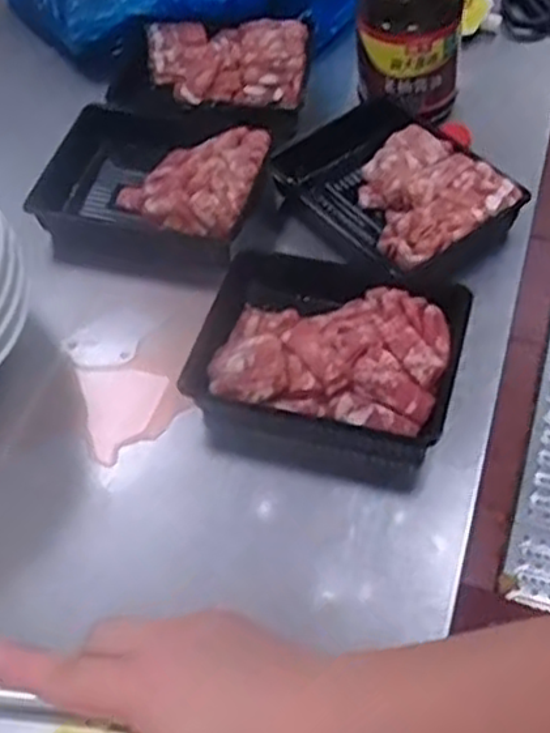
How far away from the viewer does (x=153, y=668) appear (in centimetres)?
38.7

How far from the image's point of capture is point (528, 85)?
39.98 inches

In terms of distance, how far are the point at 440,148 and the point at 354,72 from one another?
6.47 inches

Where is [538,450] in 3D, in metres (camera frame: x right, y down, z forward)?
(0.476, 0.151, 1.555)

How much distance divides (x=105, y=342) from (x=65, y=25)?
0.42 meters

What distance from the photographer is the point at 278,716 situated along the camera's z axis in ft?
1.20

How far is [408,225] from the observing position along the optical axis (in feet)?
2.69

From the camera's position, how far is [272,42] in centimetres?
97.5

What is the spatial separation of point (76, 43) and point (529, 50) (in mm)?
529

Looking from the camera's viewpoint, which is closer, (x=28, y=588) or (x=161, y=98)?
(x=28, y=588)

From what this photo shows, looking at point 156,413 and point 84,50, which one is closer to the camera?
point 156,413

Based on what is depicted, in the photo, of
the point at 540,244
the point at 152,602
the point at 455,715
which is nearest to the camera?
the point at 455,715

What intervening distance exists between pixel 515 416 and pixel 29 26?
1038mm

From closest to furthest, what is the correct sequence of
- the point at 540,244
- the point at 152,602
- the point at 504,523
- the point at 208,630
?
the point at 208,630, the point at 152,602, the point at 504,523, the point at 540,244

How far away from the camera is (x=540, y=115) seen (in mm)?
1016

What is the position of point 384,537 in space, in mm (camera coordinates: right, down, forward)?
(85, 133, 676)

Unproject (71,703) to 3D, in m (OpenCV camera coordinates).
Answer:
(-0.088, 0.146, 0.388)

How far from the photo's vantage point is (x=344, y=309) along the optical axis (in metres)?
0.77

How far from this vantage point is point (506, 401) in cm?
159.6

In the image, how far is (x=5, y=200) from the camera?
34.80 inches

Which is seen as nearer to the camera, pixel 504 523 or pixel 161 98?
pixel 161 98

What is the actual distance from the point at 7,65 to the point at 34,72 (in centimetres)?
5.7

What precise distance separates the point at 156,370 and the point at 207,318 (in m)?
0.07
